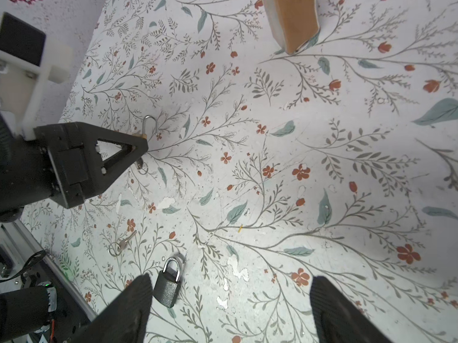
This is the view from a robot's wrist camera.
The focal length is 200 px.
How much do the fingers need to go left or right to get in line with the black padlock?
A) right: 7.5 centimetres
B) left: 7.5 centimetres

B

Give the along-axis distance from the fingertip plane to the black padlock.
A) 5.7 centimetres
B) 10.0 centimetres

B

